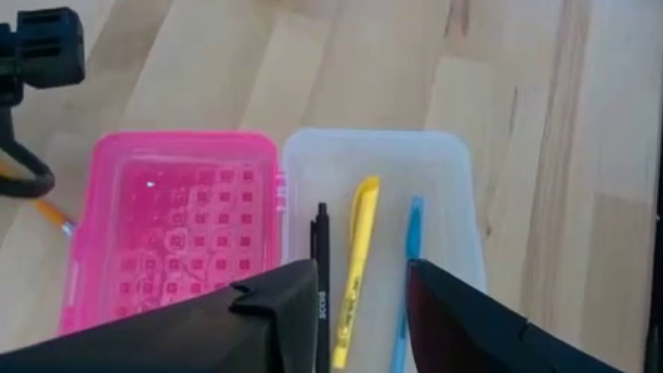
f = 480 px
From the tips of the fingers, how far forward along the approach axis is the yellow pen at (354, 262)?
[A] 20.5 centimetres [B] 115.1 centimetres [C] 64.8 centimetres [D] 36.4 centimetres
[A] 20.5 centimetres
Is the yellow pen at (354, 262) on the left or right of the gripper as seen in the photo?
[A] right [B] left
[A] right
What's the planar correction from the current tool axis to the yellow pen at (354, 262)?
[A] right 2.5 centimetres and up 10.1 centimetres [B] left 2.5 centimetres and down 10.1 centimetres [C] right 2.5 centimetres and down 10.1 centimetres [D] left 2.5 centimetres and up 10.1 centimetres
[C] right 2.5 centimetres and down 10.1 centimetres
